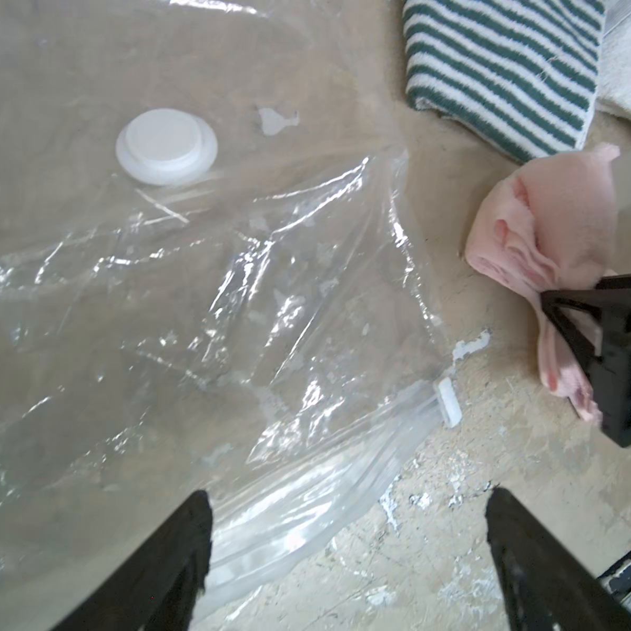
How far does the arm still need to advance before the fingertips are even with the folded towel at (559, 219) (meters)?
0.177 meters
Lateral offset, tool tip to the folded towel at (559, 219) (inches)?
Right: 5.5 inches
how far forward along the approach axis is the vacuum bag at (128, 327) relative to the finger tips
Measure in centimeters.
11.7 centimeters
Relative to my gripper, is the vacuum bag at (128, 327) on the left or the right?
Left
